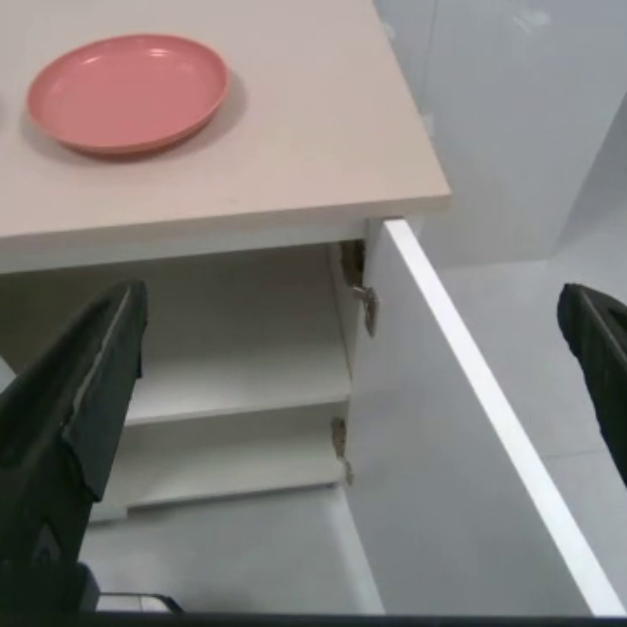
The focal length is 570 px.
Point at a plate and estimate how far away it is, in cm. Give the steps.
Pixel: (129, 93)
Opposite edges: (28, 94), (225, 94)
Size in pixels = 225 − 28 = 197 px
Actual size ≈ 16.1 cm
Distance = focal length × actual size ÷ size in pixels = 570 × 16.1 ÷ 197 = 46.6 cm
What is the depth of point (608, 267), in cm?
143.1
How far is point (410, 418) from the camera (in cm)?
50.9
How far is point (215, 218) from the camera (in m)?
0.415
